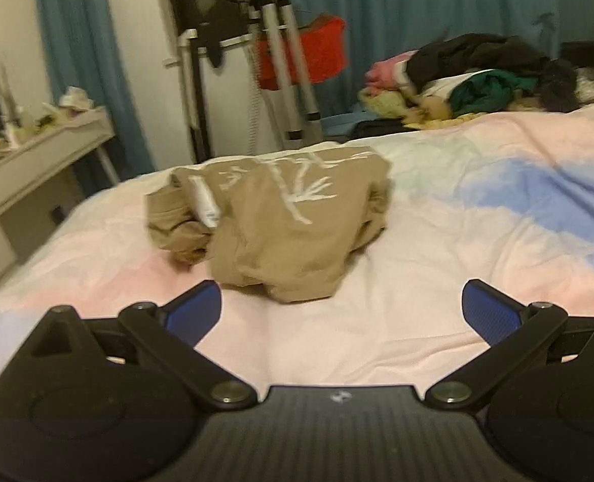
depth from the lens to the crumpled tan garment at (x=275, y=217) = 0.333 metres
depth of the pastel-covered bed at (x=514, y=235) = 0.308 metres
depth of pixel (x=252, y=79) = 1.529 metres
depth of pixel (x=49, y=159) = 1.222 metres
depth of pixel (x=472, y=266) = 0.293 metres
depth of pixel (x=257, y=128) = 1.601 metres
